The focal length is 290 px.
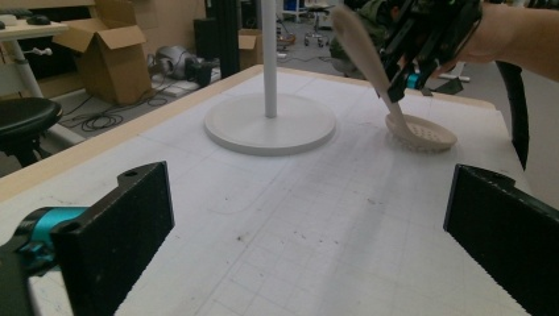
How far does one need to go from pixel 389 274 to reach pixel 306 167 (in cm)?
16.5

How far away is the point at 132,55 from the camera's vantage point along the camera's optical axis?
2.088 metres

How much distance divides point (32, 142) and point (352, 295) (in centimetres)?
118.7

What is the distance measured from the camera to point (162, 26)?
2891 mm

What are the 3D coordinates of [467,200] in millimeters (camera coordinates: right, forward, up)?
(55, 84, -13)

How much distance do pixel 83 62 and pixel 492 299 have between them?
8.606 ft

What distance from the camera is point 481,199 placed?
78 mm

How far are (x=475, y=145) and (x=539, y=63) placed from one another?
131 millimetres

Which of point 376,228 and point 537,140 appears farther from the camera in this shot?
point 537,140

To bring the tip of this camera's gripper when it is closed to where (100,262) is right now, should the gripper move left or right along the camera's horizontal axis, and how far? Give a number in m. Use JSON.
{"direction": "left", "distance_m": 0.047}

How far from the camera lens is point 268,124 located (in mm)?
443

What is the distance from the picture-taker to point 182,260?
0.246 m

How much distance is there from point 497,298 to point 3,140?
1230 mm

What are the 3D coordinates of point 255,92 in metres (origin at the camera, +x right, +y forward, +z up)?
(-0.052, 0.605, 0.138)

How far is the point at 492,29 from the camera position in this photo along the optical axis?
12.18 inches

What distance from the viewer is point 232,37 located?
157.8 centimetres

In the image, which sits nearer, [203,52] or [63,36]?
[63,36]

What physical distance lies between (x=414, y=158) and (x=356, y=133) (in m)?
0.096

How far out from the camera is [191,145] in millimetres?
409

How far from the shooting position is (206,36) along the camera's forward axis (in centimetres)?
301.5

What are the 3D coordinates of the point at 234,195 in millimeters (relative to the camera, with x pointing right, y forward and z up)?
(-51, 319, -42)

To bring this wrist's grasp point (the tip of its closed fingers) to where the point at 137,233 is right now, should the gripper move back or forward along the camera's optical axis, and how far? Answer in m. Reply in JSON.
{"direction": "back", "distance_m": 0.040}

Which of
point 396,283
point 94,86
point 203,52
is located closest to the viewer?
point 396,283

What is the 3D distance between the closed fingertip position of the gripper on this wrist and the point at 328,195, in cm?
21.6

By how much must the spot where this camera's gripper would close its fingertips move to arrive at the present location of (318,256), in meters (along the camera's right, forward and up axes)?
(0.025, 0.140, -0.079)

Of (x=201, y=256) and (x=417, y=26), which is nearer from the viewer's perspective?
(x=201, y=256)

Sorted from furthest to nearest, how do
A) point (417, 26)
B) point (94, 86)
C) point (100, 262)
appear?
1. point (94, 86)
2. point (417, 26)
3. point (100, 262)
